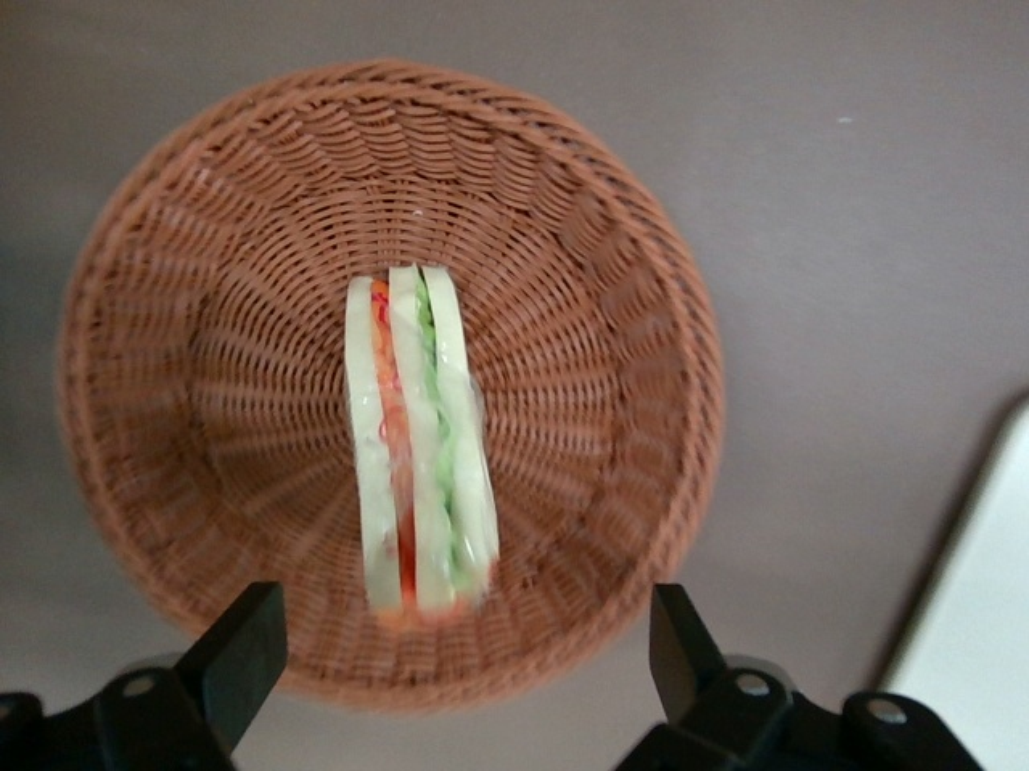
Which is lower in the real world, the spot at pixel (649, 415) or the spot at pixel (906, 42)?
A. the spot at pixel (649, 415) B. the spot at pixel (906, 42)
B. the spot at pixel (906, 42)
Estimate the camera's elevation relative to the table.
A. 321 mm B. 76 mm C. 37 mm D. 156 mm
A. 321 mm
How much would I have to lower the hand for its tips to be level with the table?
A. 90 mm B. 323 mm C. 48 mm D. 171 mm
D. 171 mm
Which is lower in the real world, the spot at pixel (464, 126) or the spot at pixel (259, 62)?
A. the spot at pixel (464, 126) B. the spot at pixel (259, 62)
B. the spot at pixel (259, 62)
